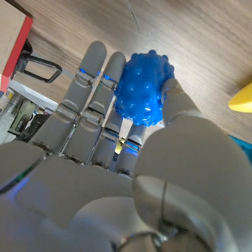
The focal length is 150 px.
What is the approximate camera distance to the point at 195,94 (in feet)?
0.76

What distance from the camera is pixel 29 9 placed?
0.22 meters

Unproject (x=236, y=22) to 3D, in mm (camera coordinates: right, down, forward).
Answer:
(95, -81, 134)

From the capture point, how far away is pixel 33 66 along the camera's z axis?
379 millimetres

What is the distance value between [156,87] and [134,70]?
0.02 m

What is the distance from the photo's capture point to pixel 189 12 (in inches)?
5.61

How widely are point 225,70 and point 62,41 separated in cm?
23.8

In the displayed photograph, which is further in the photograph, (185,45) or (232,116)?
(232,116)

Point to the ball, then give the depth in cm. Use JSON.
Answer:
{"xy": [143, 89], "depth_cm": 12.2}

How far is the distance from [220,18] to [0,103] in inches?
43.79

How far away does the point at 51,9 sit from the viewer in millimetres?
205

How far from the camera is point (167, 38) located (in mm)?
173

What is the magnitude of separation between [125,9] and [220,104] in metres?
0.17

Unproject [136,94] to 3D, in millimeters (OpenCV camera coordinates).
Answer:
(9, -23, 125)

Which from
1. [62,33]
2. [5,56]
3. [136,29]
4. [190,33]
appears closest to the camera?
[190,33]

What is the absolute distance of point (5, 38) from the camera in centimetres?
20.6

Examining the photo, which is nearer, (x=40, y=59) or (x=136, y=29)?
(x=136, y=29)

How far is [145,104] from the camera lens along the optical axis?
125mm
